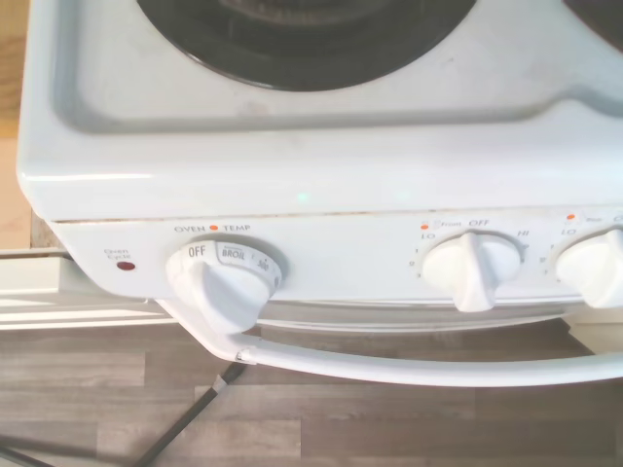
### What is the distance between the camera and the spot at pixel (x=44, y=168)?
256 millimeters.

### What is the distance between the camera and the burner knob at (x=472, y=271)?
294 millimeters.

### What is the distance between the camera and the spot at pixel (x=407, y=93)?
279 millimeters.

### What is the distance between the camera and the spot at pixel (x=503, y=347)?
1239 millimeters.

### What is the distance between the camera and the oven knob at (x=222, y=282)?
298 millimeters.

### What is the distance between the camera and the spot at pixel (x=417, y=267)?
322 millimeters.

